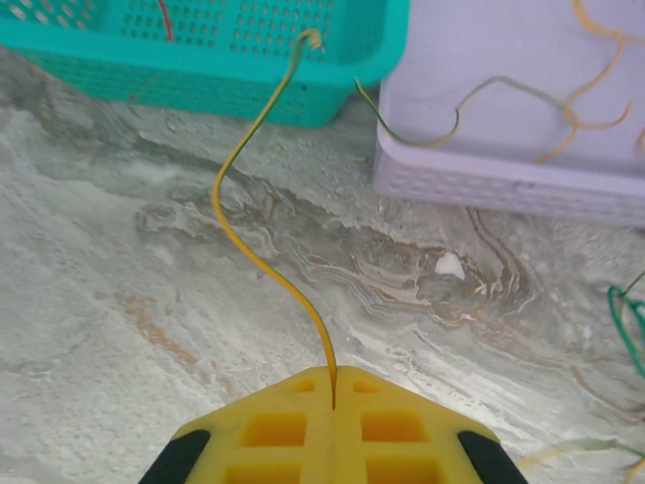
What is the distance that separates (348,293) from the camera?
10.71 inches

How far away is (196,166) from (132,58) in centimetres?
10.4

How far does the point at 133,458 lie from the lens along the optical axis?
23.7 centimetres

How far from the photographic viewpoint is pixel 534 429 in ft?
0.83

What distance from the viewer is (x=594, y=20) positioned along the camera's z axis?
347mm

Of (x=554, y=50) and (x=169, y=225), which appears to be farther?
(x=554, y=50)

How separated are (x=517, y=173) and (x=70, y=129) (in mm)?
312

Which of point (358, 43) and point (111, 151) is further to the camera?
point (111, 151)

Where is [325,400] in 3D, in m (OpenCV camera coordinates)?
(0.000, 0.030, 0.074)

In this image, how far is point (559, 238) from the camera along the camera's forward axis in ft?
0.96

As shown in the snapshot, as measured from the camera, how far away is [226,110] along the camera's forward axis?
286 millimetres

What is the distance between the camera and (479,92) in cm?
32.0

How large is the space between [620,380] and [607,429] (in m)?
0.03

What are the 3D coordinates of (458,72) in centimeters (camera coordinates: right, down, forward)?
(10.8, -14.1, 32.5)

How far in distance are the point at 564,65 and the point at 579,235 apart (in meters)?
0.15

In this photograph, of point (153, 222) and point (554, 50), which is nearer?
point (153, 222)

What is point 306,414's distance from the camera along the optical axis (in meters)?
0.07
